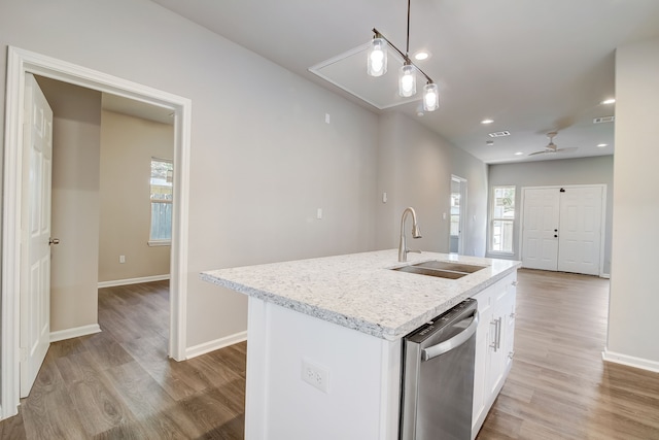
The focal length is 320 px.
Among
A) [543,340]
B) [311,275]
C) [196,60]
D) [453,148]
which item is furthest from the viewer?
[453,148]

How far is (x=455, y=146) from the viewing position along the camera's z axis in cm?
621

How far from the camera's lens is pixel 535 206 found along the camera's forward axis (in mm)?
7645

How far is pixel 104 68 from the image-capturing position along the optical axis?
2.04 metres

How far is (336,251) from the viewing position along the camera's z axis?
389cm

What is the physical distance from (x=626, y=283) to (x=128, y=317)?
186 inches

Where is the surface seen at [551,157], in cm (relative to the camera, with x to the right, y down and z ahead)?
(500, -141, 711)

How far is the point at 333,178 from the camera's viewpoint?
12.5 feet

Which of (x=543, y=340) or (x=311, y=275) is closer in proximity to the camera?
(x=311, y=275)

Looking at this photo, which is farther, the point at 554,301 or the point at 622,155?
the point at 554,301

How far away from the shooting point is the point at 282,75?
316cm

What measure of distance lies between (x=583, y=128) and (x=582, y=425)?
4.72m

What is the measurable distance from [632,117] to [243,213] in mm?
3349

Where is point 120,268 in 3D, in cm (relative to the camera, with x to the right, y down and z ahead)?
(-322, 75, 488)

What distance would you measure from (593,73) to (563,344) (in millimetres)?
2646

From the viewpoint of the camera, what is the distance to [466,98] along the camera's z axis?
3799 millimetres

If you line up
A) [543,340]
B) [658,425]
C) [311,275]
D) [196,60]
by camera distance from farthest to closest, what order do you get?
[543,340] → [196,60] → [658,425] → [311,275]

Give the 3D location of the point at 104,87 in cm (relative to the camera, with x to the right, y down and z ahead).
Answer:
(-149, -88, 209)

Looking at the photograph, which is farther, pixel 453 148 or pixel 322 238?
pixel 453 148

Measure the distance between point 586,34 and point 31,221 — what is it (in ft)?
13.7

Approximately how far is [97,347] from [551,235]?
866 centimetres

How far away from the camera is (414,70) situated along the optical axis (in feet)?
5.89

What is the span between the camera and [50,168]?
8.48 feet
